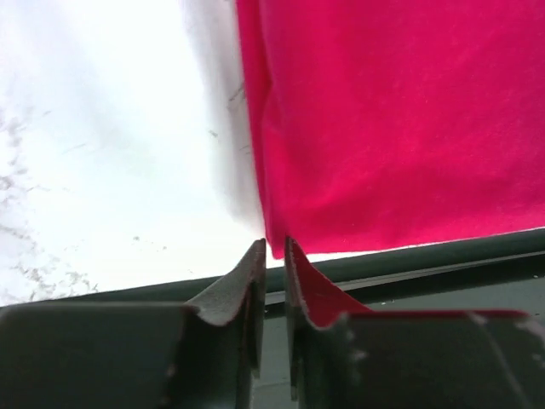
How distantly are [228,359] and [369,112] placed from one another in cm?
11.8

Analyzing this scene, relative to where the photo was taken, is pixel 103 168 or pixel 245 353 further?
pixel 103 168

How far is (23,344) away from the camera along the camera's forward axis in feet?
0.10

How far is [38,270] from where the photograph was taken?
170mm

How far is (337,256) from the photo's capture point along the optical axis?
0.617 feet

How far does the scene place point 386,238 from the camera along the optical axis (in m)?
0.17

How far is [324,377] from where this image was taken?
0.182ft

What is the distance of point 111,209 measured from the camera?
0.508 feet

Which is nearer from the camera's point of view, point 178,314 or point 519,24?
point 178,314

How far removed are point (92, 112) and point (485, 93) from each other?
0.16m

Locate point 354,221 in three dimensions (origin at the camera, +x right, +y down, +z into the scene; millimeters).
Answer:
(38, 8, 164)

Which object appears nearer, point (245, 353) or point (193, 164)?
point (245, 353)

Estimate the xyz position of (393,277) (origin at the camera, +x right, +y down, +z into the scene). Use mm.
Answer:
(72, 44, 205)

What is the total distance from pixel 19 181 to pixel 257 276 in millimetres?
116

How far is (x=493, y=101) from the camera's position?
14.4 centimetres

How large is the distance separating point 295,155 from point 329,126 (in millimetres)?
19

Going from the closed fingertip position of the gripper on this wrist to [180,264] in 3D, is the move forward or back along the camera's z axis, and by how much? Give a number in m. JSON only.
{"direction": "forward", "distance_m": 0.028}

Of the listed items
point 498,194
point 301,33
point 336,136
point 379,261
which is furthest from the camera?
point 379,261

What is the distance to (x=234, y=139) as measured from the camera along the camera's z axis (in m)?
0.14

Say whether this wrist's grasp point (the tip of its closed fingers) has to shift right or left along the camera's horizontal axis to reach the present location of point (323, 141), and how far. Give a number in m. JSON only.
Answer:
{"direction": "right", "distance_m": 0.021}

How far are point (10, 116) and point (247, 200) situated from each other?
0.10 metres

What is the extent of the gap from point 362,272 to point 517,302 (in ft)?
0.38

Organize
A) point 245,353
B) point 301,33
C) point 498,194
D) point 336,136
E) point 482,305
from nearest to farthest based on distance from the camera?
point 245,353, point 301,33, point 336,136, point 498,194, point 482,305

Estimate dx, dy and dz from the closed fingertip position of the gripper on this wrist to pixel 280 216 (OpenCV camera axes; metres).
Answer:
(0.003, -0.013, 0.009)

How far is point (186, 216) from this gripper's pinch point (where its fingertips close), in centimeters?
4.6

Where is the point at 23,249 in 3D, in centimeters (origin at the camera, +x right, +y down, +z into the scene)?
(-12.4, 2.1, 16.2)

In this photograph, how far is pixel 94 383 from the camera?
3.0 cm
